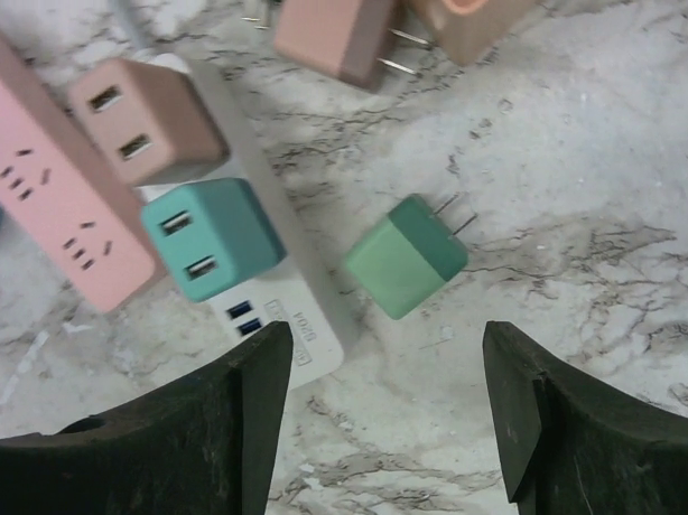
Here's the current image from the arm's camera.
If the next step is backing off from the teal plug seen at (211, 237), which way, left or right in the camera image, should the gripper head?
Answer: right
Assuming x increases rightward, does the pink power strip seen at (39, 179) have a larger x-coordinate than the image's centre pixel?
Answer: no
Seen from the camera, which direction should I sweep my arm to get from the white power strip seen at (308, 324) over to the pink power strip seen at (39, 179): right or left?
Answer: left
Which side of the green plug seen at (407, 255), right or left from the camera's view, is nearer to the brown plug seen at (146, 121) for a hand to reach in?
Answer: left
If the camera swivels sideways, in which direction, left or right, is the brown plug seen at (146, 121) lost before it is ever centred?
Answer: right
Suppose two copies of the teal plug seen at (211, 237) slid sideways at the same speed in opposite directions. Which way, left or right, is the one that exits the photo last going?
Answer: right
